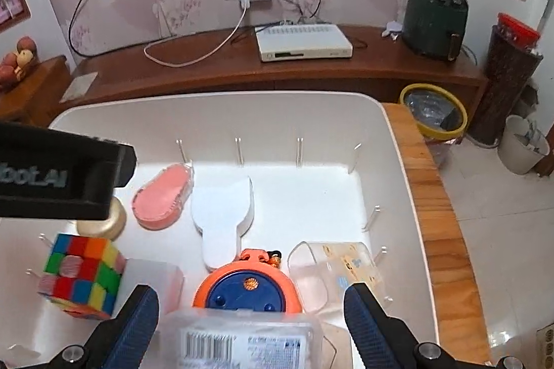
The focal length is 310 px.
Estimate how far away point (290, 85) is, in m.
0.990
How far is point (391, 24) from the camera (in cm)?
109.0
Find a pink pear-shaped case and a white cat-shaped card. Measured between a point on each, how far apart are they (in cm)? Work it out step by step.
Pink pear-shaped case: at (161, 197), depth ≈ 28.2 cm
White cat-shaped card: at (223, 223), depth ≈ 25.7 cm
Difference in the image plane ≈ 6.4 cm
Depth difference = 28.2 − 25.7 = 2.5 cm
Distance = √(difference in the image plane² + depth difference²) = √(6.4² + 2.5²) = 6.9 cm
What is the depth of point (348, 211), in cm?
27.6
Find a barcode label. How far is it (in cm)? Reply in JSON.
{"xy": [242, 360], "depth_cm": 14.8}
